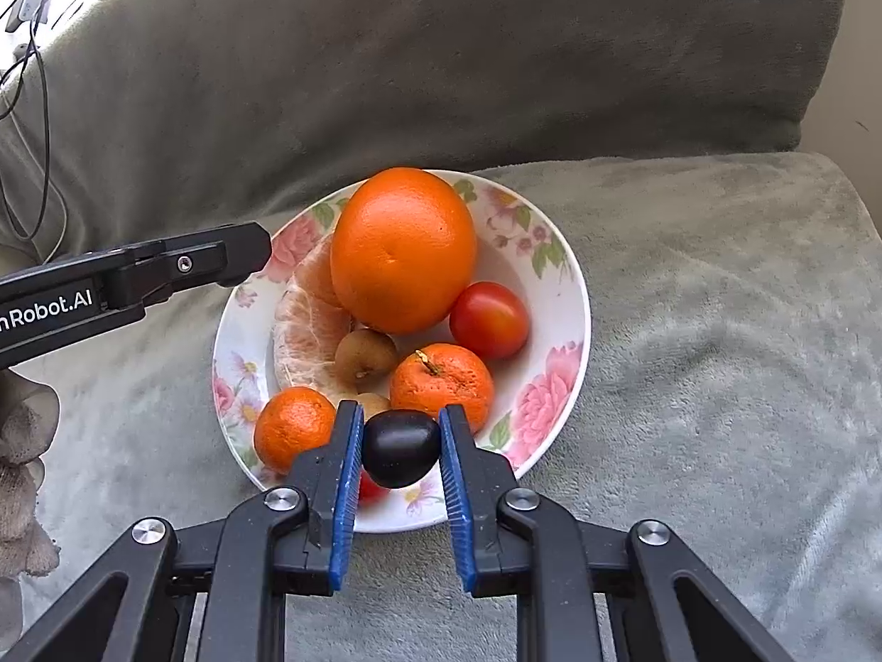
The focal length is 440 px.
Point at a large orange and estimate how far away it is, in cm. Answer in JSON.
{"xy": [402, 252], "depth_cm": 17.0}
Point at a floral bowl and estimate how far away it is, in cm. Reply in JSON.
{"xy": [525, 252], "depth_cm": 19.6}
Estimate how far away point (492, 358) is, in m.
0.178
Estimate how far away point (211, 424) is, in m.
0.229
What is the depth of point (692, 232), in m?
0.192
